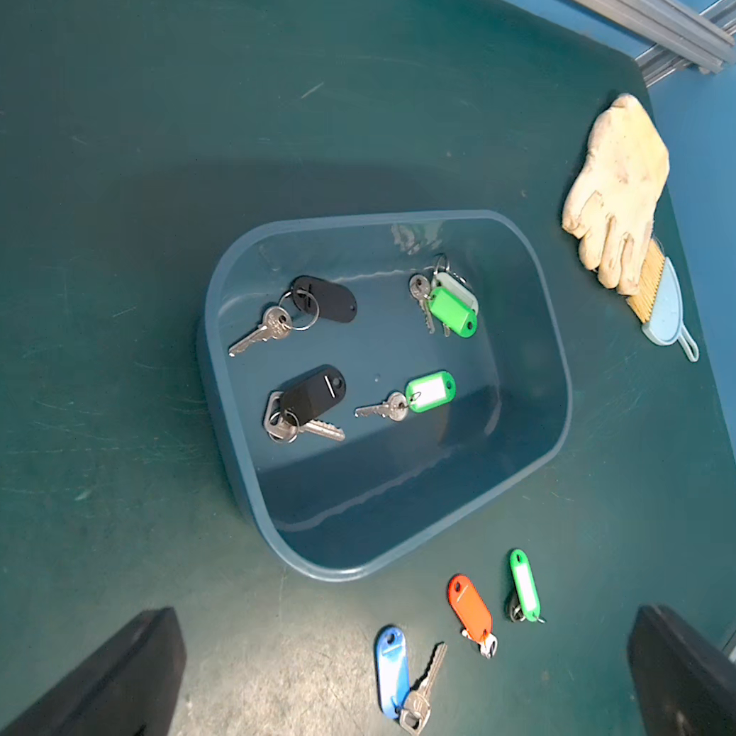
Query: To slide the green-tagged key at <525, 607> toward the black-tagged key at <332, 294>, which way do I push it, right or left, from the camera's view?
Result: Left.
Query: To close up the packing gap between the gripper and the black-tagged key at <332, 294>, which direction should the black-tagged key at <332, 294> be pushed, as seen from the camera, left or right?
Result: Right.
